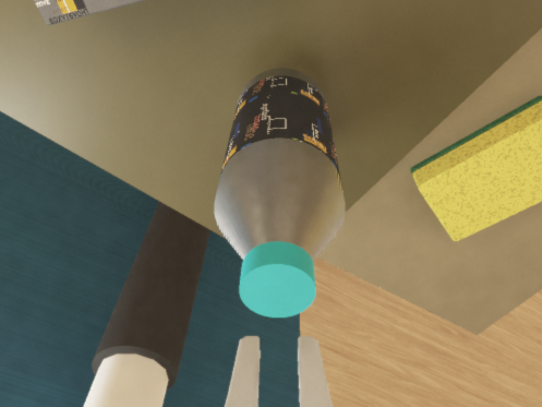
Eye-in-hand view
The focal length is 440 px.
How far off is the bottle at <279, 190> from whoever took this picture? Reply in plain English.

Somewhere near 7.4in.

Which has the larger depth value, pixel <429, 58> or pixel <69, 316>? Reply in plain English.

Pixel <69, 316>, it's more distant.

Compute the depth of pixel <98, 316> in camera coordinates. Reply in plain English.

Pixel <98, 316> sits about 24.2in away.

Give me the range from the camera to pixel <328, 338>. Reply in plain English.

Roughly 66.6in from the viewpoint.

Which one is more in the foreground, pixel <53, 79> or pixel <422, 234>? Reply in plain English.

pixel <53, 79>

